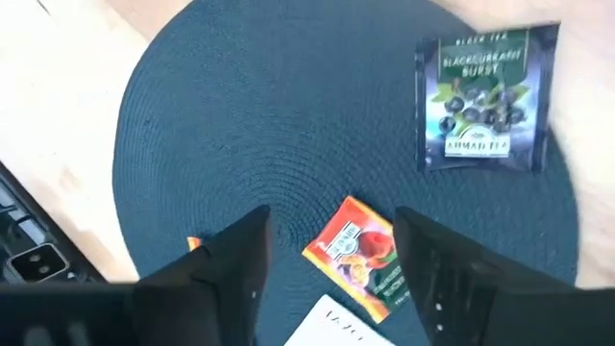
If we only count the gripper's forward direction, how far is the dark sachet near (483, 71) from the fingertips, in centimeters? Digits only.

7.8

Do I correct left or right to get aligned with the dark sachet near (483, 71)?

right

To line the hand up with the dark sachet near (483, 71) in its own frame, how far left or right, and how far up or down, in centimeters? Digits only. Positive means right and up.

(8.4, 4.7)

